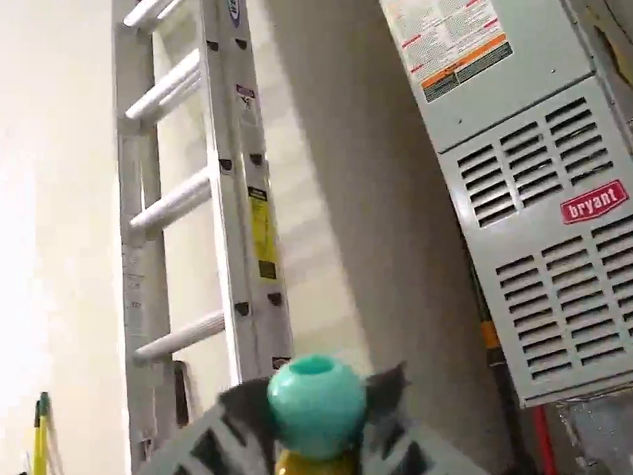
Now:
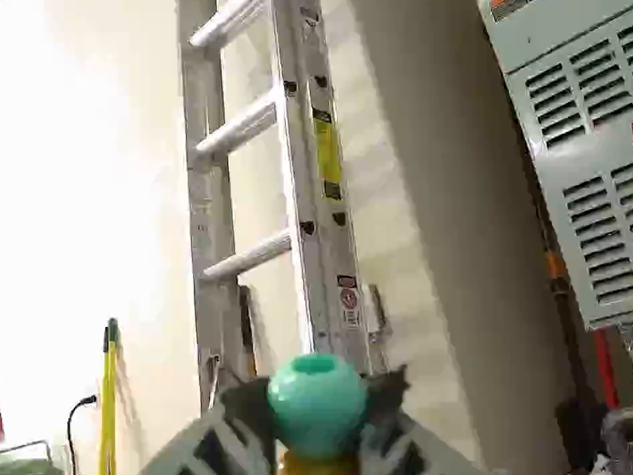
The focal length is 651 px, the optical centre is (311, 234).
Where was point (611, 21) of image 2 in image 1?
[539, 103]
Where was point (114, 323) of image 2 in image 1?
[46, 397]
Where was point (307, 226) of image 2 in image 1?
[241, 307]
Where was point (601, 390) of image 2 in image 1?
[540, 463]
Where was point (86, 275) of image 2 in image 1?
[15, 350]
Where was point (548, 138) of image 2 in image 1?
[480, 216]
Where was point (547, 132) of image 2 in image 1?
[479, 210]
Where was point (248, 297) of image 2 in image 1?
[183, 373]
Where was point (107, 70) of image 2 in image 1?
[43, 137]
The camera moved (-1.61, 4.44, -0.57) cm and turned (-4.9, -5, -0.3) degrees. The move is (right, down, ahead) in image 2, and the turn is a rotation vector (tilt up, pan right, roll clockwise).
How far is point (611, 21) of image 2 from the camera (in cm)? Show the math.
In image 1: (539, 103)
Lens distortion: too large to triangulate
Estimated depth ≈ 111.5 cm
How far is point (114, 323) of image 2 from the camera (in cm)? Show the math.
In image 1: (46, 397)
Lens distortion: too large to triangulate
Estimated depth ≈ 226.7 cm
